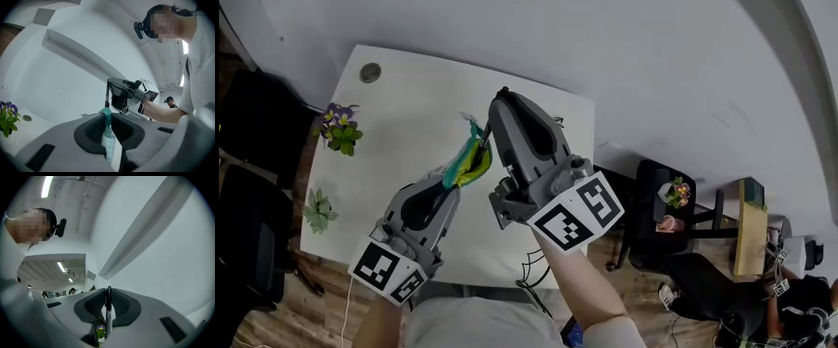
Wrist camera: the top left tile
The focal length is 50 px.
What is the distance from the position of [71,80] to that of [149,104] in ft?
2.053

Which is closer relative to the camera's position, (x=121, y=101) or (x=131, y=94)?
(x=131, y=94)

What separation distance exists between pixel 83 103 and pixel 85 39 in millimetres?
705

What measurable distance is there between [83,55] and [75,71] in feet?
0.751

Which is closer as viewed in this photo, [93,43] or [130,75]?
[93,43]

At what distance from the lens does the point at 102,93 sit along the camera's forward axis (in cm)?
66.3

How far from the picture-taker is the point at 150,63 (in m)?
1.870

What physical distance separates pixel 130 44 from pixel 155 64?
165.7 centimetres

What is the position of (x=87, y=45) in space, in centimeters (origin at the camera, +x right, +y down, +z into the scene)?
(-20.4, -41.4, 46.4)

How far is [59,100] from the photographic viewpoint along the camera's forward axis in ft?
1.313

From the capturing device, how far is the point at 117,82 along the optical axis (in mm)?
186

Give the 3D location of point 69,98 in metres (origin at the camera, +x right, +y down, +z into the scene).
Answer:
(-0.371, 0.119, 0.457)

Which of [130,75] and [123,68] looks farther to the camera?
[130,75]

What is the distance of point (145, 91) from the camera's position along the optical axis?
141 millimetres

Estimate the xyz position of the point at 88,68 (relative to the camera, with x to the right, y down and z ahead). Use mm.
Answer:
(-230, -210, 602)

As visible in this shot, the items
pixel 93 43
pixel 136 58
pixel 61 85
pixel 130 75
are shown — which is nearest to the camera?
pixel 61 85

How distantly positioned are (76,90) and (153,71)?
3.131m

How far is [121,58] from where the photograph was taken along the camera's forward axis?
2.415ft

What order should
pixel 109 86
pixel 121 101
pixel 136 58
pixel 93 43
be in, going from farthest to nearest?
pixel 136 58
pixel 93 43
pixel 109 86
pixel 121 101

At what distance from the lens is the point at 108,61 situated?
585mm

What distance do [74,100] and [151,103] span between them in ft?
1.926

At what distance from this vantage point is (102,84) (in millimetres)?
687

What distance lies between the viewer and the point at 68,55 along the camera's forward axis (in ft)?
1.584
